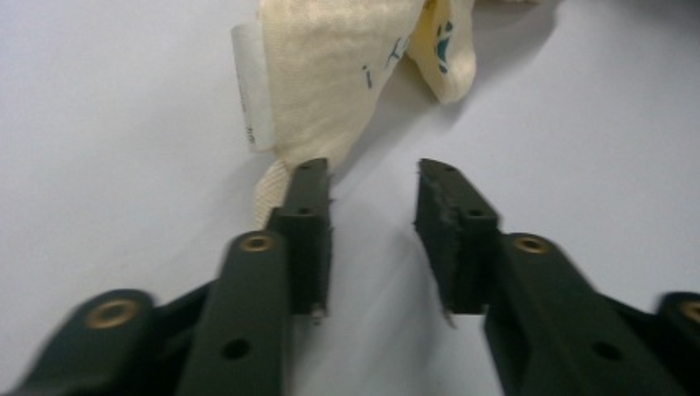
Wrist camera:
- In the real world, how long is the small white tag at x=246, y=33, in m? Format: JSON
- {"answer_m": 0.029}
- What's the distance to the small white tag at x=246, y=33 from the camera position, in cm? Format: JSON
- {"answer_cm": 8.1}
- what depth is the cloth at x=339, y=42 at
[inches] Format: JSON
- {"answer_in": 3.5}
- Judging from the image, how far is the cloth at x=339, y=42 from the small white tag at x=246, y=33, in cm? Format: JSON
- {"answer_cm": 2.2}
